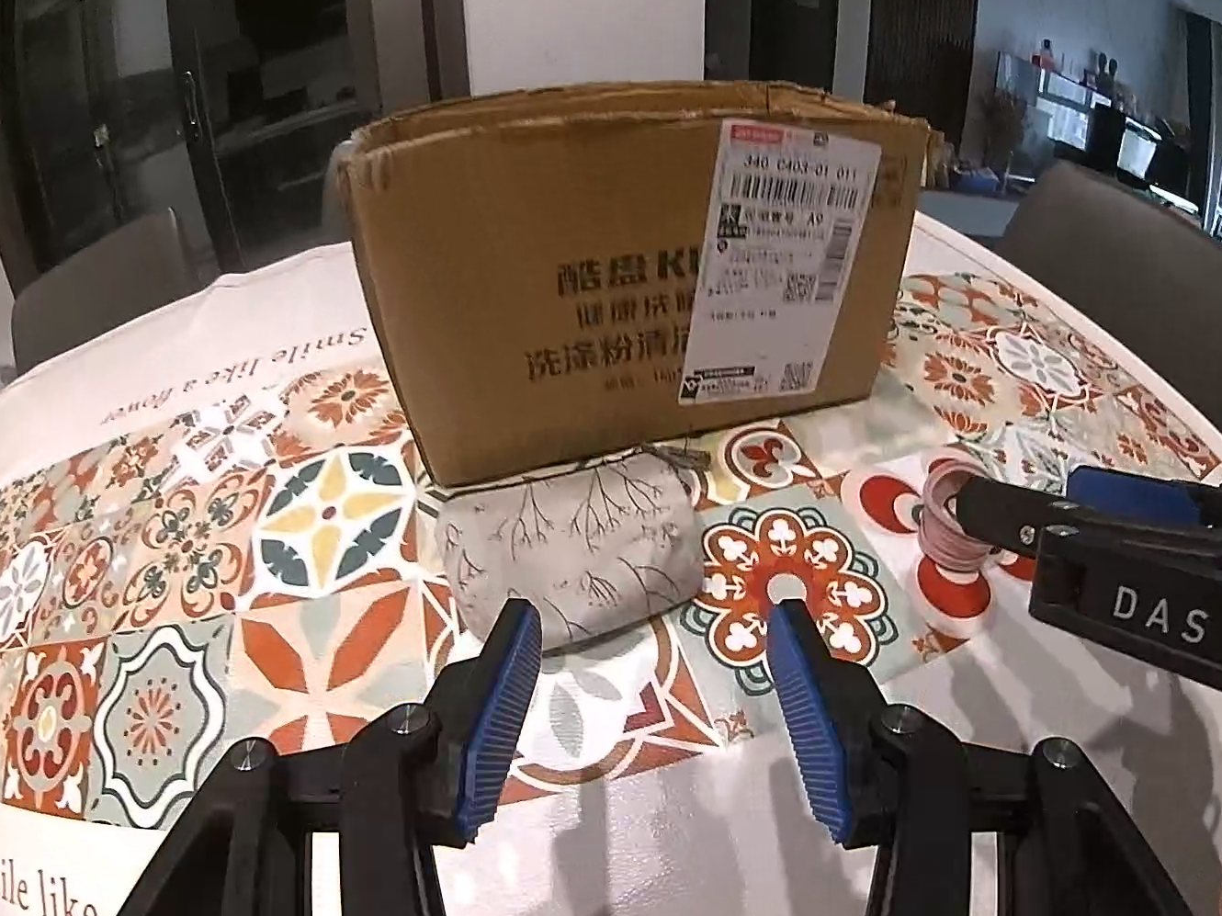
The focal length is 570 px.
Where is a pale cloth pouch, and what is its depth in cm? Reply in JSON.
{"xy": [602, 548], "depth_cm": 20.3}
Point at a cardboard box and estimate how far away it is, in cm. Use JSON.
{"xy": [535, 236], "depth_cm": 17.7}
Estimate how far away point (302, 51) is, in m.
2.13
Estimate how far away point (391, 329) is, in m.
0.18
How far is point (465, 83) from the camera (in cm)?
103.9
